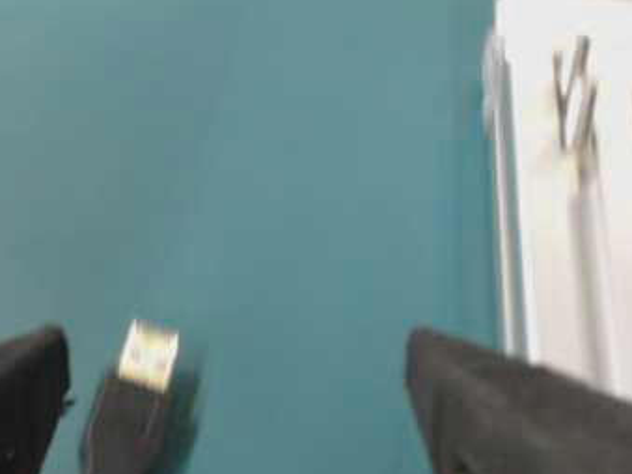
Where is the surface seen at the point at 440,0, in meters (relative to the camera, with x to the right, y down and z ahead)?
(0.035, -0.067, 0.353)

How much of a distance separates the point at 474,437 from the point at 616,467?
0.097ft

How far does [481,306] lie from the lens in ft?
0.903

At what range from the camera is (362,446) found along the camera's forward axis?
24.7cm

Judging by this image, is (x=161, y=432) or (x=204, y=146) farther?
(x=204, y=146)

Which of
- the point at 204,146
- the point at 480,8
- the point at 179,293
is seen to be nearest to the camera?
the point at 179,293

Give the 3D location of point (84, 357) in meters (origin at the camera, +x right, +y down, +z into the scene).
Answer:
(-0.050, 0.026, 0.259)

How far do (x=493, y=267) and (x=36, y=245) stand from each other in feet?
0.349

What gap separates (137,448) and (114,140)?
0.100 metres

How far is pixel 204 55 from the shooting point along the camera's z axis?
33.2cm

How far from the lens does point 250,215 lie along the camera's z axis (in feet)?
0.955

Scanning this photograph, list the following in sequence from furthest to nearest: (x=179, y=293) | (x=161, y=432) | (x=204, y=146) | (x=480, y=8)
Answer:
(x=480, y=8), (x=204, y=146), (x=179, y=293), (x=161, y=432)

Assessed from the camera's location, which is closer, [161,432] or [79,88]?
[161,432]

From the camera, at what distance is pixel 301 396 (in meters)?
0.255

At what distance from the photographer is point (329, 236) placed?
287 millimetres

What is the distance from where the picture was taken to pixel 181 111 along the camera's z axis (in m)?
0.315

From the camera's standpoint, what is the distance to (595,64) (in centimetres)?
29.7

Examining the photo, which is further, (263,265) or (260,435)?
(263,265)

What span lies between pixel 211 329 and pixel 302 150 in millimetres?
62

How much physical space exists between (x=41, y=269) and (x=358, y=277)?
7.3 cm

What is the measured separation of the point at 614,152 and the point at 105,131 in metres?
0.125

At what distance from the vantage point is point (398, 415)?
25.3cm

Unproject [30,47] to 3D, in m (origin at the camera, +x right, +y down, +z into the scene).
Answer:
(-0.078, -0.052, 0.330)
